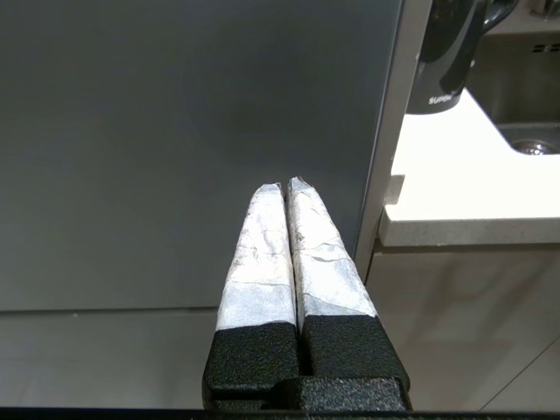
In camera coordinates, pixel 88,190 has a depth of 24.6 cm.
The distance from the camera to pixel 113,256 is 29.7 cm.
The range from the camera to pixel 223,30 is 18.2 cm.
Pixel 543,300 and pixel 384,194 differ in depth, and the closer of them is pixel 384,194.
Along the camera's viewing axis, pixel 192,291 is 33.6 cm out.
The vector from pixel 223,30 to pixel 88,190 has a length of 14.1 cm.
